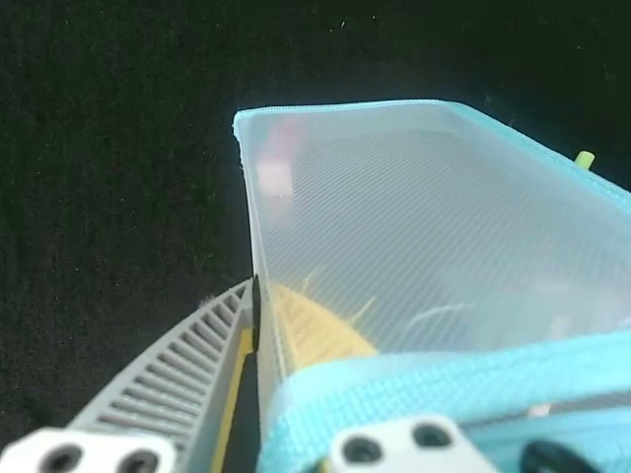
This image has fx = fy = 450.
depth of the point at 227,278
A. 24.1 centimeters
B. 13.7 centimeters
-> A
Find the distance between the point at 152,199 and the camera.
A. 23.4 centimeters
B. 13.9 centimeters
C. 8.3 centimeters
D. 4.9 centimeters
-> A
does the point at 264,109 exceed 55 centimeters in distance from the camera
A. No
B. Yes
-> A
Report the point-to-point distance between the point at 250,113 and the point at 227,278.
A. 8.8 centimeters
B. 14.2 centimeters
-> A
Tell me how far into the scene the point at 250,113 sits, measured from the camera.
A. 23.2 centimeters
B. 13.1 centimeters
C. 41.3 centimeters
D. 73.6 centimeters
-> A
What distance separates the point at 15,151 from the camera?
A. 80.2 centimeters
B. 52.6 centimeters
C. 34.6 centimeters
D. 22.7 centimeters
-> D
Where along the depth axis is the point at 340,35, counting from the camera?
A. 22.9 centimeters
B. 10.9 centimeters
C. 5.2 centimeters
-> A
